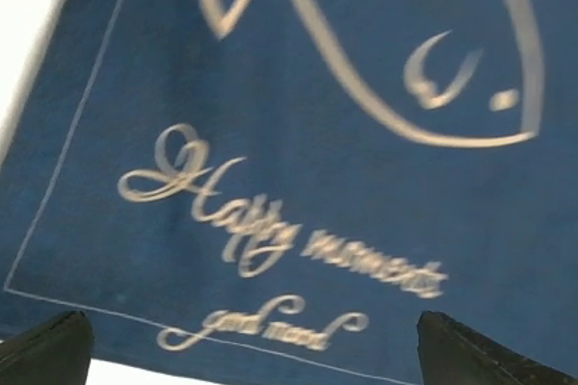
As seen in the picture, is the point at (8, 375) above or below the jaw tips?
The point at (8, 375) appears below the jaw tips in the picture.
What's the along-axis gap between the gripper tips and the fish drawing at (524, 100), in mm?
I'd say 192 mm.
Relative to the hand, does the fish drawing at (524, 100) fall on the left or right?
Should be right.
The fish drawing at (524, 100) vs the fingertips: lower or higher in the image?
The fish drawing at (524, 100) is higher in the image.
